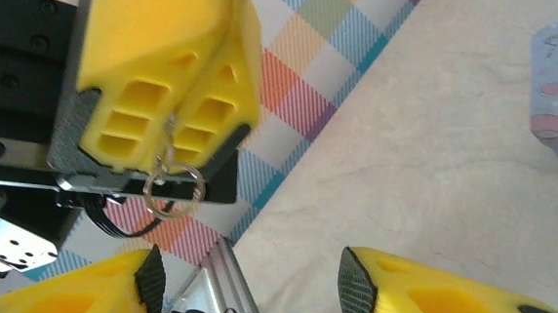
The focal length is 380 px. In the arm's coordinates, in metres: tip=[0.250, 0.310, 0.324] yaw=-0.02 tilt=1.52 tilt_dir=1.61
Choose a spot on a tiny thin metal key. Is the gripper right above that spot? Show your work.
Tiny thin metal key: pixel (169, 143)
Where the gripper would land: below the picture
Error right in the picture: about -0.003 m
Error up in the picture: about 0.028 m
Picture right, in the arm's axes = (cos(yaw), sin(yaw)) = (cos(-0.02), sin(-0.02)) = (1.000, -0.020)
Picture up, in the arm's axes = (-sin(yaw), cos(yaw)) = (0.020, 1.000)
Move = error right * picture right + error up * picture up = -0.003 * (1.000, -0.020) + 0.028 * (0.020, 1.000) = (-0.002, 0.028) m
New position = tip + move = (0.250, 0.310) + (-0.002, 0.028) = (0.248, 0.338) m
Length of the move = sqrt((-0.002)^2 + 0.028^2) = 0.028 m
Lined up (within 0.02 m)? 0.028 >= 0.02, so no
